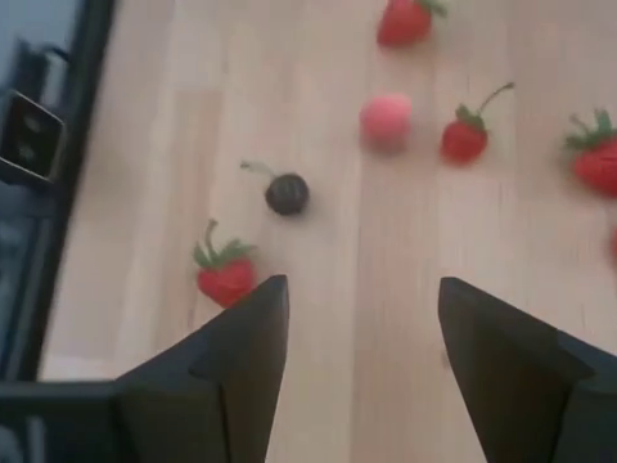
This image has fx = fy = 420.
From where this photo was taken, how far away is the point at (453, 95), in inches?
10.2 in

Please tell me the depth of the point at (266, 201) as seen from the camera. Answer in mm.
247 mm

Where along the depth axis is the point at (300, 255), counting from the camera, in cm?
24.9 cm

